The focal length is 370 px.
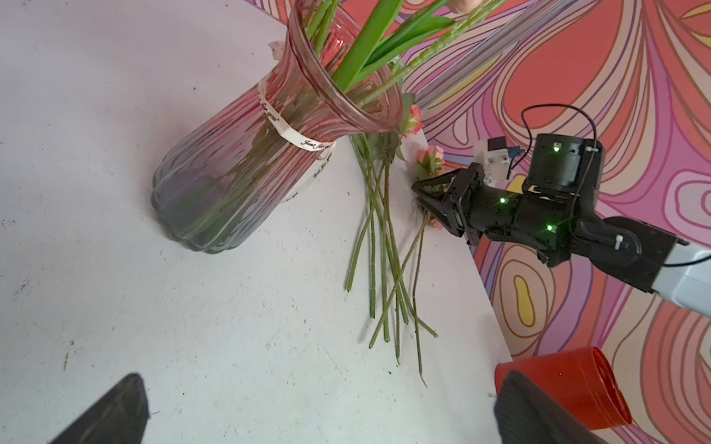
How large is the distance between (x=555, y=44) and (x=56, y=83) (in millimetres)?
896

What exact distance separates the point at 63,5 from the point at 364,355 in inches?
18.62

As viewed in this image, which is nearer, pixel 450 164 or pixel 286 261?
pixel 286 261

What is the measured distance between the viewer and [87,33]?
324 millimetres

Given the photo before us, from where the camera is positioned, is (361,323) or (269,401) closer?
(269,401)

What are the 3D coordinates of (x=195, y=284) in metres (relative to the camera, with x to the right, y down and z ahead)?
(-0.144, 0.051, 0.319)

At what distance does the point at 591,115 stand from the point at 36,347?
894 mm

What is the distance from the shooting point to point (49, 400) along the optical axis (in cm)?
22.1

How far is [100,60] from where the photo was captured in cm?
32.5

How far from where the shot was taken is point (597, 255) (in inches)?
15.98

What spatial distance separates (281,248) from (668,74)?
74.5cm

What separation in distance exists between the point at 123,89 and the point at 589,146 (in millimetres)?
499

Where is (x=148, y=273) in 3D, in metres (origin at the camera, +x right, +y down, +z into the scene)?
(-0.172, 0.040, 0.292)

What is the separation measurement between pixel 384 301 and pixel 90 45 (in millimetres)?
441

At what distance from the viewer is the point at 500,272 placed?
83.8 cm

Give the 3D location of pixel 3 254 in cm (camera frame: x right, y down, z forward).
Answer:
(-23.5, 2.0, 22.4)

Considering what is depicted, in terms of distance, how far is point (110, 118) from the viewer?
1.028 feet

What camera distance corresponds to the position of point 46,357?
8.89 inches

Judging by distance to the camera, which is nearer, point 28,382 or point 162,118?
point 28,382

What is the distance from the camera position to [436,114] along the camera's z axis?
0.972 meters

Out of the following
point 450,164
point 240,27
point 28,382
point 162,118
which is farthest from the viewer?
point 450,164

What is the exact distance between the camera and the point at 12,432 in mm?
204

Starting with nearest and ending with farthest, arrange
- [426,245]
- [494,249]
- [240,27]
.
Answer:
[240,27] → [426,245] → [494,249]
